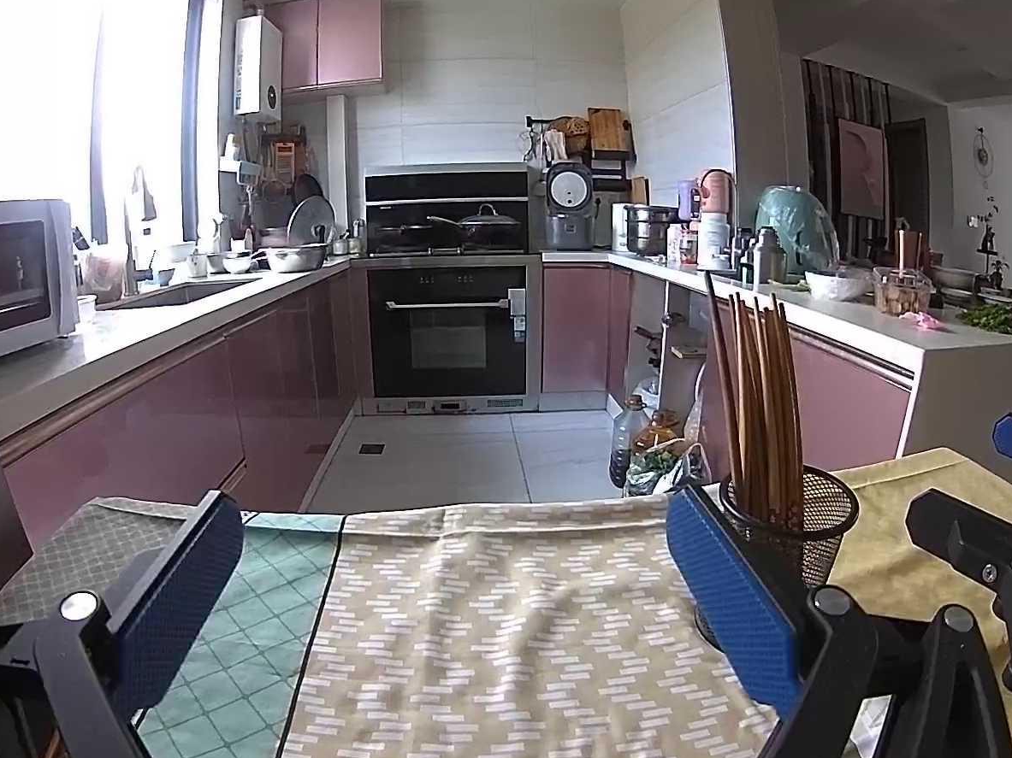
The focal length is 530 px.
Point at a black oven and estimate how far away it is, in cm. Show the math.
Location: (454, 321)
Opposite edges: (370, 334), (538, 332)
Size in pixels = sqrt((538 - 370)^2 + (334 - 332)^2) = 168 px
Actual size: about 82.0 cm
Distance = focal length * actual size / size in pixels = 530 * 82.0 / 168 = 258.7 cm
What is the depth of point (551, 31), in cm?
270.4
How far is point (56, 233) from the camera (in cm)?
70.1
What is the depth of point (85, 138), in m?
1.366
